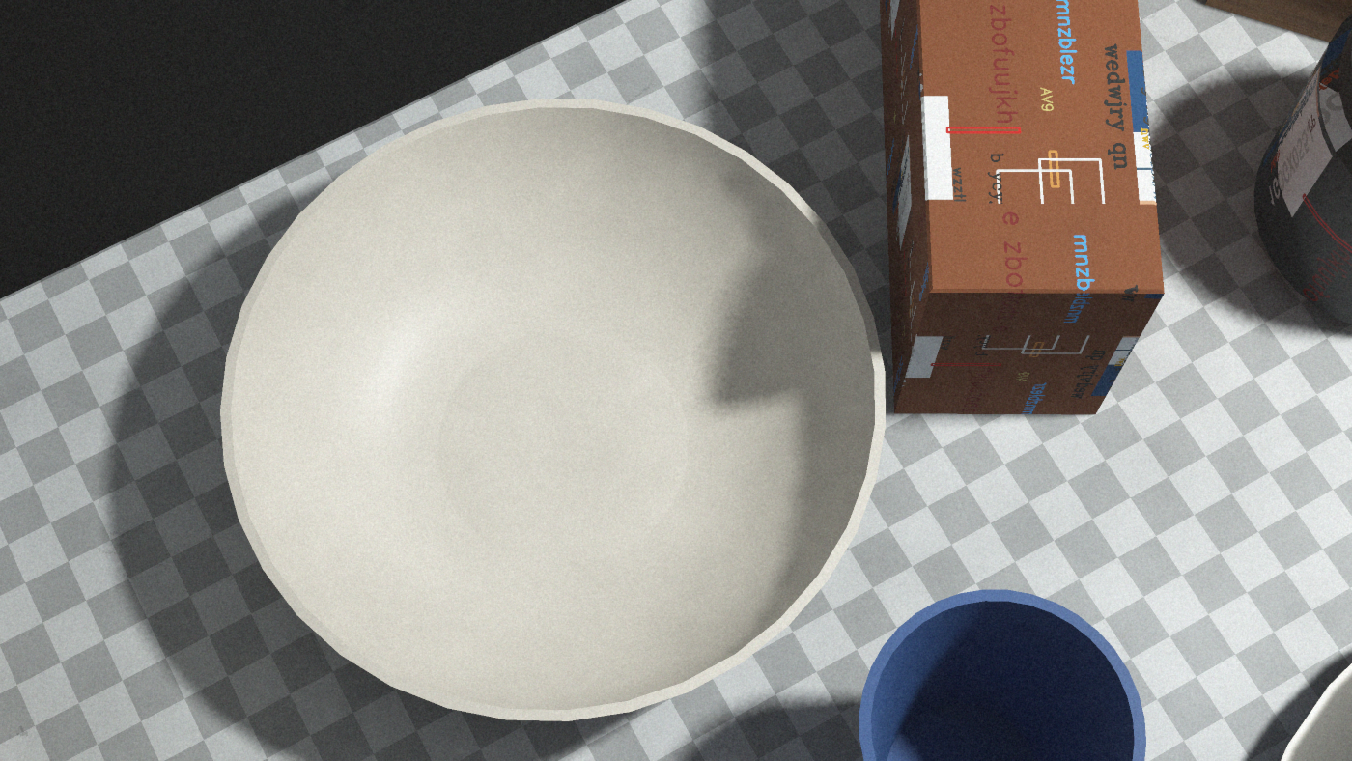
The Euclidean distance from the bowl seen at (552, 409) to the spot at (298, 364) measures 3.1 inches.
The Euclidean distance from the spot at (1342, 708) to the spot at (366, 558) measures 11.0 inches.
The Euclidean distance from the spot at (597, 692) to the spot at (102, 234) measures 47.2 inches.
The Euclidean distance from the spot at (746, 169) to the spot at (246, 413) measures 6.4 inches.
Looking through the camera, the bowl seen at (552, 409) is about 23.5 inches away.
